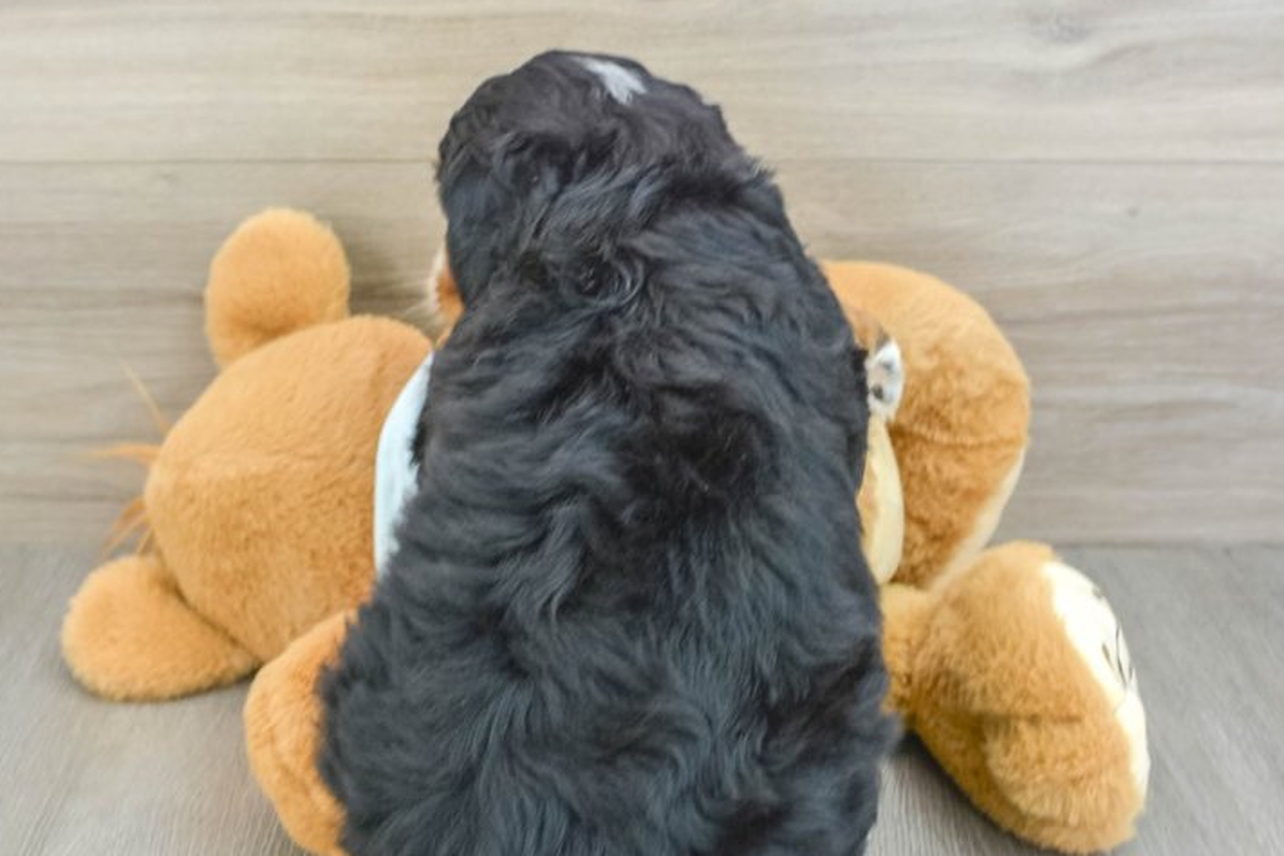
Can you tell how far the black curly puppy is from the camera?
440 mm
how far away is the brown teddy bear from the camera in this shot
600 mm
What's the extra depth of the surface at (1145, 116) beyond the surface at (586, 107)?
152 mm
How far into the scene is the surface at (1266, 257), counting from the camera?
689 mm
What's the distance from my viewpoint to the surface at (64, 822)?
585 mm
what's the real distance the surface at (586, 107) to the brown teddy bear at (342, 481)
187 mm
